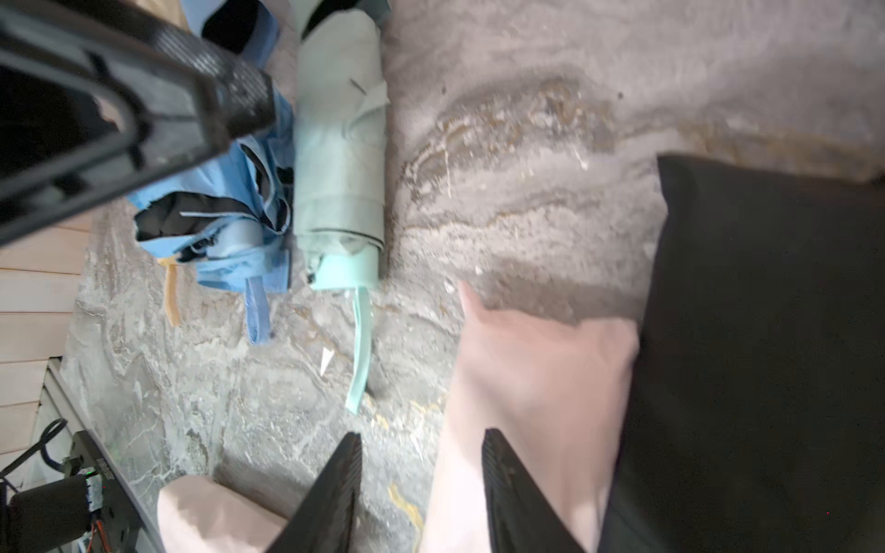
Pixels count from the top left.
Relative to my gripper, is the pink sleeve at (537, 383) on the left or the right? Right.
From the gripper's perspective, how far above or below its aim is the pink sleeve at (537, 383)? 2 mm up.
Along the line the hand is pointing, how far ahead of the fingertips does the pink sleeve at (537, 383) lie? About 24 mm.
